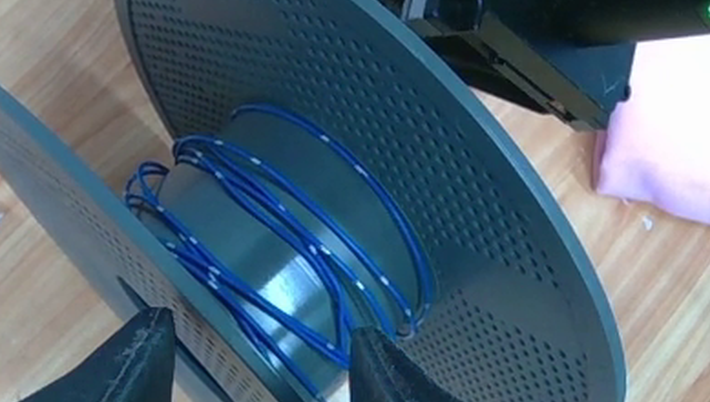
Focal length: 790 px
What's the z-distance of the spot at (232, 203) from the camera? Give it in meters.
0.182 m.
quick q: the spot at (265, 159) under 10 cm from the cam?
No.
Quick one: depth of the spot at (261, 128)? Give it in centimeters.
19.0 cm.
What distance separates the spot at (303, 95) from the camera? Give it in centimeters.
18.3 cm.
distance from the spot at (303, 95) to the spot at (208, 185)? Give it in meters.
0.031 m.
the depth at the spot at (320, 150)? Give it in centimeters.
18.4 cm.
